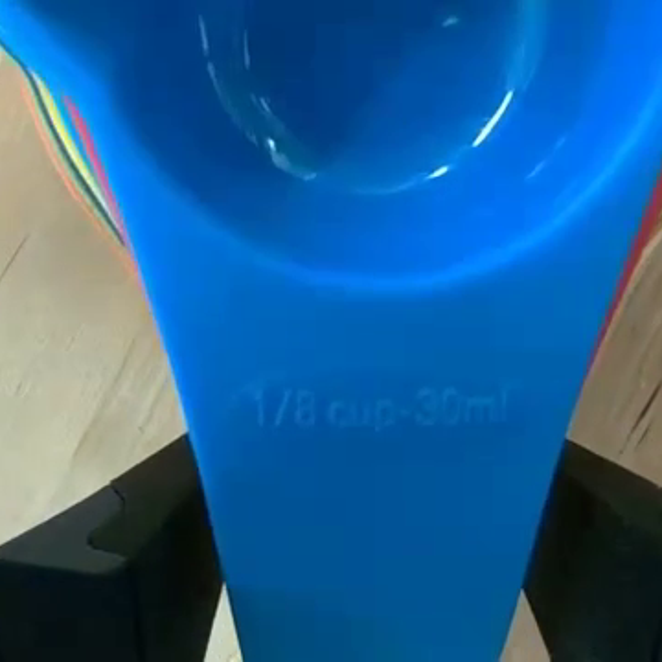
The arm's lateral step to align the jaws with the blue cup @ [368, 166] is 0.5cm left.
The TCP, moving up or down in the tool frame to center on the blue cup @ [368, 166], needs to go 5.1cm up.
